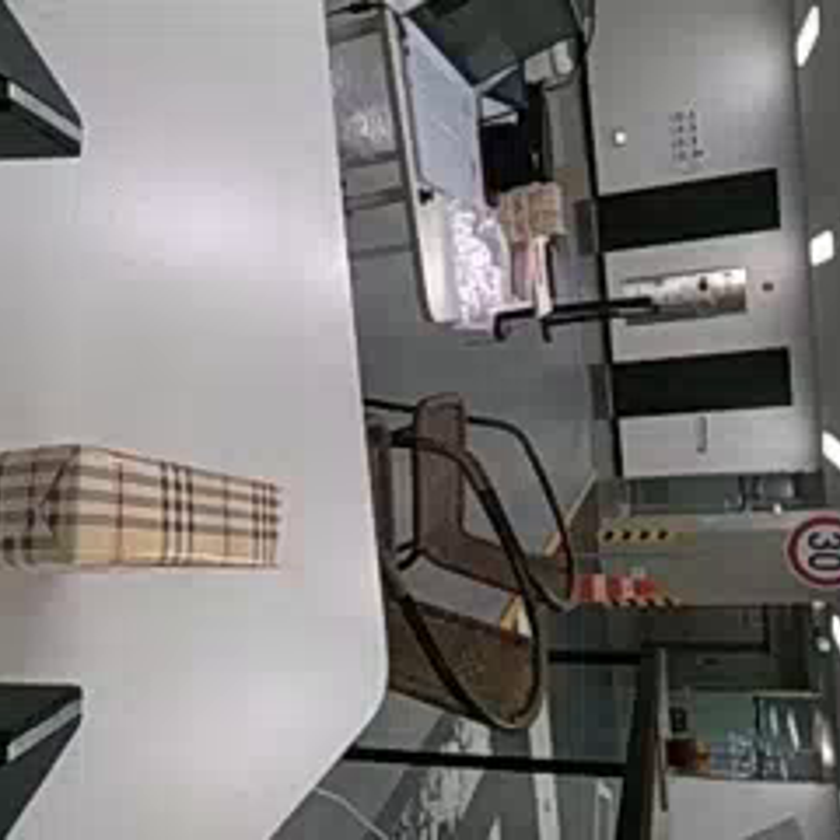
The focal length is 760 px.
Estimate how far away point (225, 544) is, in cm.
24.5
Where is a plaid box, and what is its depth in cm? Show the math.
Location: (47, 509)
Edge pixels: (40, 446), (43, 565)
Apparent span = sqrt((43 - 40)**2 + (565 - 446)**2) = 119 px
Actual span ~ 3.0 cm
Depth = focal length * actual span / apparent span = 760 * 3.0 / 119 = 19.2 cm
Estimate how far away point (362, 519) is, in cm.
60.7
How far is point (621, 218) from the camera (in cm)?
956.7
